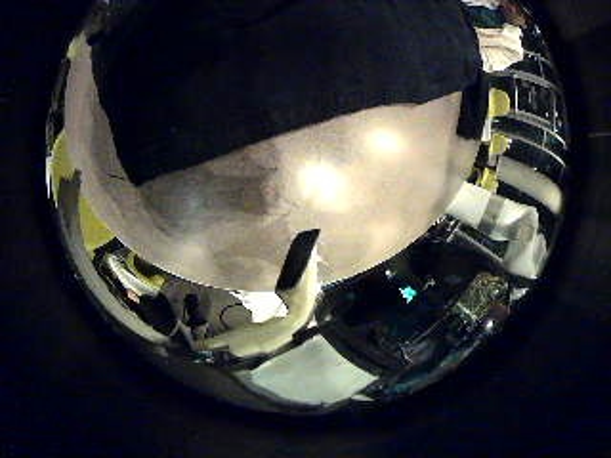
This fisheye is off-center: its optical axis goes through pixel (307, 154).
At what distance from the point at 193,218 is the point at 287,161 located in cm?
6.7

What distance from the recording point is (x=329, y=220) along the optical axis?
3.62 inches

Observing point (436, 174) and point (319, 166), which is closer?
point (319, 166)

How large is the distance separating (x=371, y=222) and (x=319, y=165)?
72 millimetres

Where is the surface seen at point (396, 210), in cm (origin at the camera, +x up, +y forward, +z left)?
(-5.1, 11.3, -8.0)

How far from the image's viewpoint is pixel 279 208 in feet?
0.260

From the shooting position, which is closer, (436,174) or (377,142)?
(377,142)

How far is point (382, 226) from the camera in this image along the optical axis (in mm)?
112

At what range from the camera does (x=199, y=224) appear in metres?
0.068

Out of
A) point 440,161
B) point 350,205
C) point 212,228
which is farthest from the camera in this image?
point 440,161

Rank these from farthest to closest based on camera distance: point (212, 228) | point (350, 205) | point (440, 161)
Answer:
point (440, 161) > point (350, 205) > point (212, 228)

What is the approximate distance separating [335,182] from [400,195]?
70mm

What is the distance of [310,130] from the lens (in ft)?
0.245

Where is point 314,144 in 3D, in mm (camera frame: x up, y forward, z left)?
(6, 77, -3)

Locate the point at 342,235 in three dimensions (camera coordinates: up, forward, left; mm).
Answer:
(-62, 100, -27)

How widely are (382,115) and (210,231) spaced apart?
0.428ft

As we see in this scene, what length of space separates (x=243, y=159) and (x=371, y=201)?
0.091m

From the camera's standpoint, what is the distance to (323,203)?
8.7cm

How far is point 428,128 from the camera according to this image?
103mm

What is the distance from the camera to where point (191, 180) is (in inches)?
2.44

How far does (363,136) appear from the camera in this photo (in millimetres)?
84

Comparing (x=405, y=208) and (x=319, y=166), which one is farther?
(x=405, y=208)

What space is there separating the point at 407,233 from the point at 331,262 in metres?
0.101
